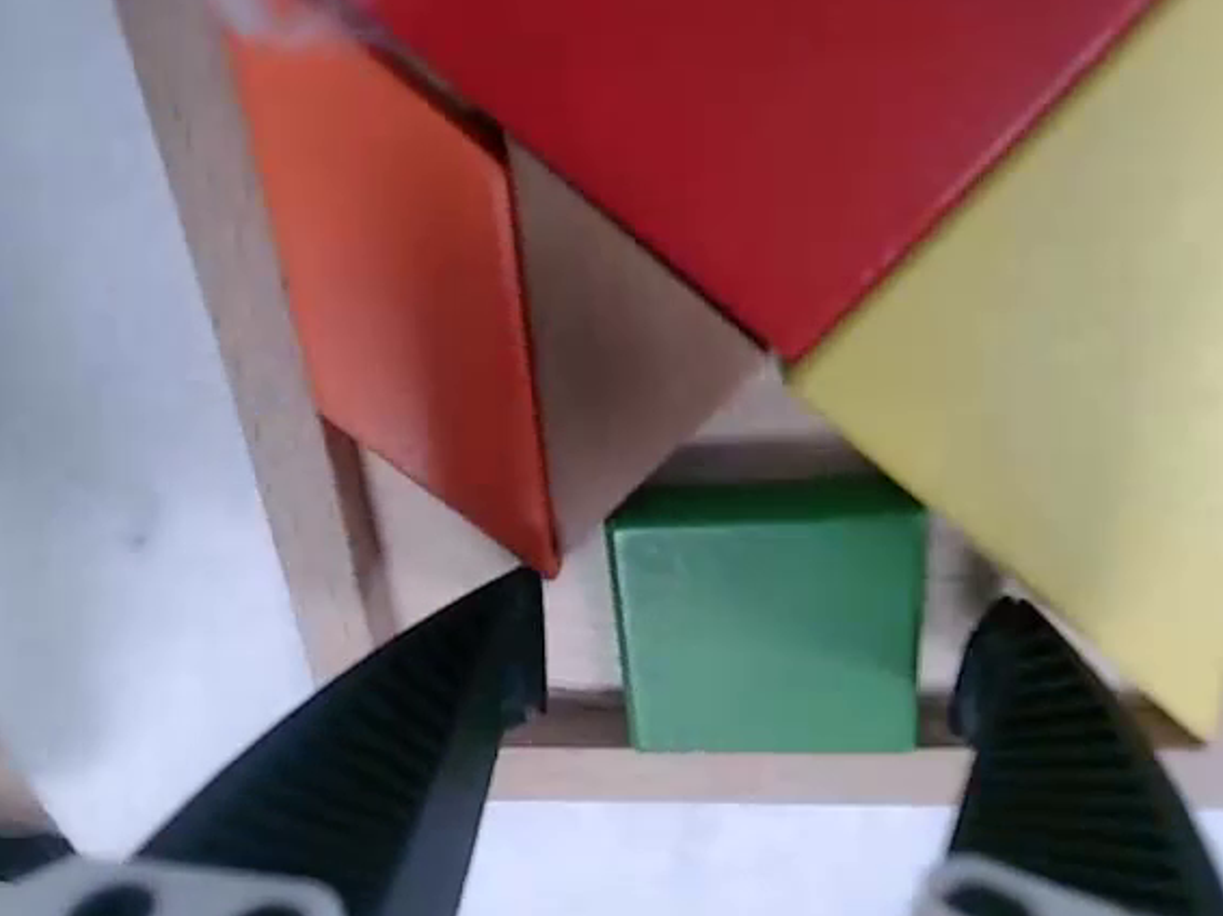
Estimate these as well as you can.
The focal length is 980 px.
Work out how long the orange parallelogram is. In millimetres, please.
close to 56 millimeters

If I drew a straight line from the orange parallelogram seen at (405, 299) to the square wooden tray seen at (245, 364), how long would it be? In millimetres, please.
Approximately 23 millimeters.

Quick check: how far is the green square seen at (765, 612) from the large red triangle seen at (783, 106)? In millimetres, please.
Looks like 63 millimeters.

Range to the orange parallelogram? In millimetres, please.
I'd say 111 millimeters.

